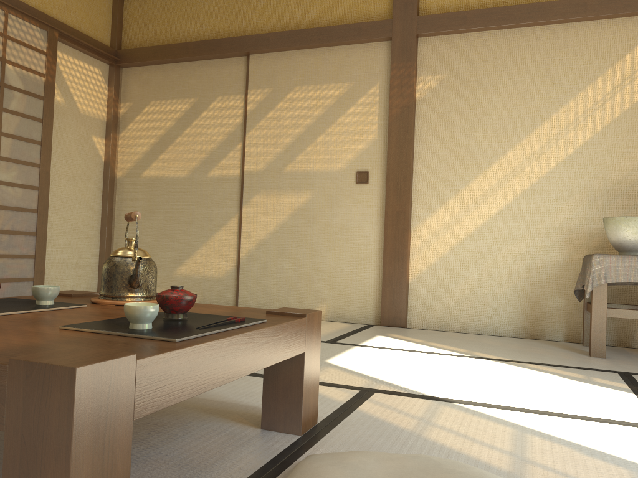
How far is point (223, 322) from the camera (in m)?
1.313
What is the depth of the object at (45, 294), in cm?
158.7
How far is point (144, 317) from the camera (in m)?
1.180
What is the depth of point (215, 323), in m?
1.320
